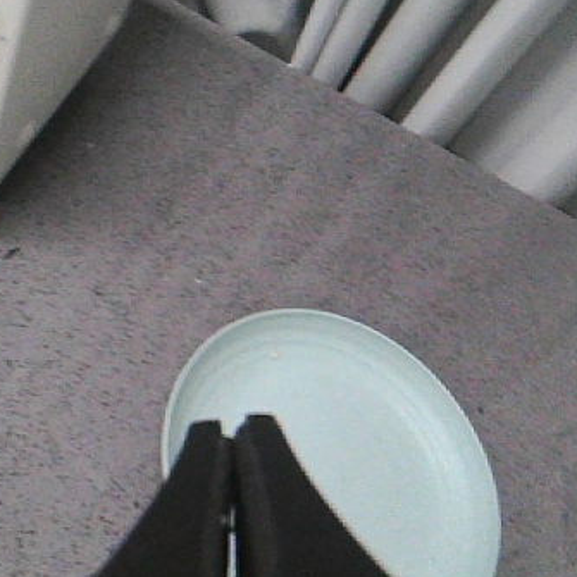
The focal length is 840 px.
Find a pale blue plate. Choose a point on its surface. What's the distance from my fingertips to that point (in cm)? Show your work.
Where the fingertips would meet: pixel (247, 479), depth ≈ 11.7 cm
Pale blue plate: pixel (386, 445), depth ≈ 49.8 cm
Forward = object depth − fingertip depth = 49.8 − 11.7 = 38.1 cm
Right of the fingertips ≈ 8.4 cm
Down from the fingertips ≈ 8.3 cm
Total distance = √(forward² + right² + down²) = √(38.1² + 8.4² + 8.3²) = 39.9 cm
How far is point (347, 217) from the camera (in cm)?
60.8
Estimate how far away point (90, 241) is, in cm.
50.8
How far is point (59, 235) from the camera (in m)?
0.502
